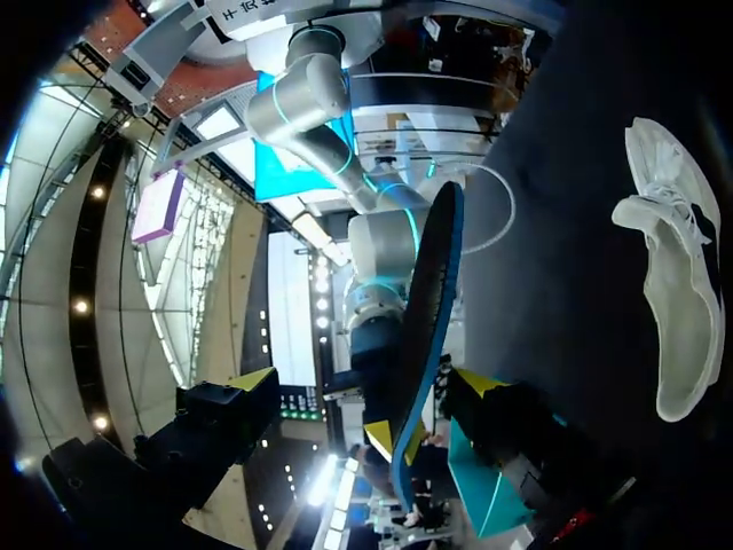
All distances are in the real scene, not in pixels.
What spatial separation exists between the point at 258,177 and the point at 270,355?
19.330ft

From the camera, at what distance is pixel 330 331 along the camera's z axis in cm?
647.6

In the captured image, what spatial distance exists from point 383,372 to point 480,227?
0.65 metres

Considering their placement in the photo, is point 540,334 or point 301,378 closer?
point 540,334

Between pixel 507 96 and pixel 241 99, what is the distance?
101.18 inches

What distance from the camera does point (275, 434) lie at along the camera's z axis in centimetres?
574.6

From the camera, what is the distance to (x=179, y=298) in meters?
4.02

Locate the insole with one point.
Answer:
(424, 311)

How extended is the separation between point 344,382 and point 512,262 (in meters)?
0.52

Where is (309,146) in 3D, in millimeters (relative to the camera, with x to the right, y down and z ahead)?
(-101, -250, 393)

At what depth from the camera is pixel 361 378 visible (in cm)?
22.8

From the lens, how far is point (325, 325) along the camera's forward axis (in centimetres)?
639.7

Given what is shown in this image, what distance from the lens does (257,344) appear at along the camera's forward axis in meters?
5.84

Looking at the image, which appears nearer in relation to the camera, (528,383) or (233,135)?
(528,383)

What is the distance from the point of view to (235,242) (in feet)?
17.73

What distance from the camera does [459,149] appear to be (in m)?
1.78

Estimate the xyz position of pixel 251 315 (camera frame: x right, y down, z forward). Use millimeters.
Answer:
(-2929, 906, 5776)

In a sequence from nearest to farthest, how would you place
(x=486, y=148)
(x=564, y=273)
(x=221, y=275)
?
(x=564, y=273)
(x=486, y=148)
(x=221, y=275)
